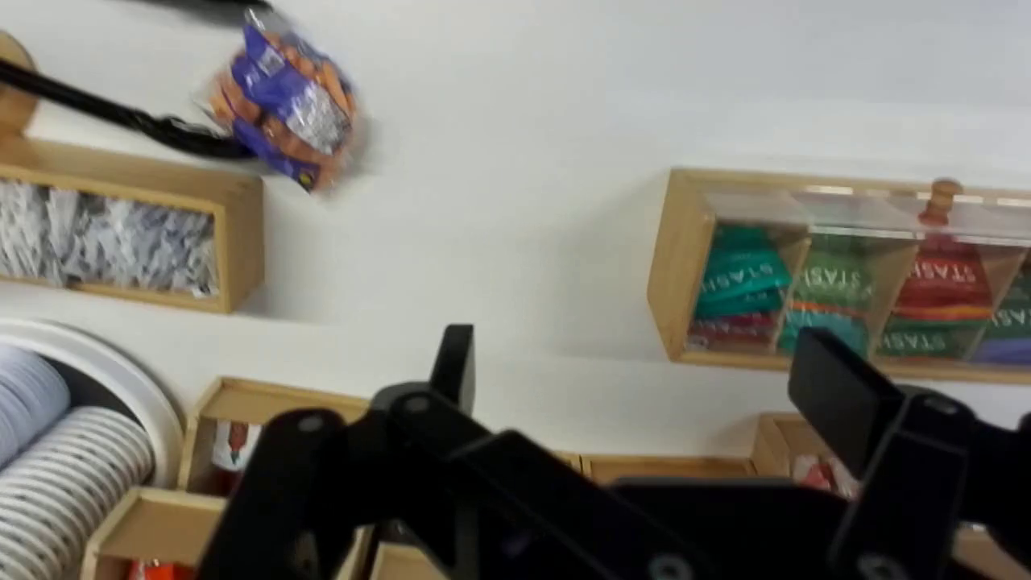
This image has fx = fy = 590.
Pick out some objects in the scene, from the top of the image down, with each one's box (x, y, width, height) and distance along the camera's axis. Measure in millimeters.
wooden box: [0, 32, 265, 281], 422 mm
wooden box: [648, 169, 383, 214], 393 mm
green tea packet: [698, 226, 93, 83], 384 mm
red tea packet: [896, 234, 96, 85], 397 mm
green tea packet: [793, 235, 80, 82], 392 mm
green tea packet: [694, 289, 89, 31], 394 mm
red tea packet: [690, 313, 86, 33], 401 mm
green tea packet: [878, 328, 87, 30], 410 mm
small wooden bin: [178, 377, 190, 117], 534 mm
small wooden bin: [752, 413, 279, 167], 517 mm
wooden box: [752, 413, 78, 65], 517 mm
small wooden bin: [81, 488, 287, 92], 442 mm

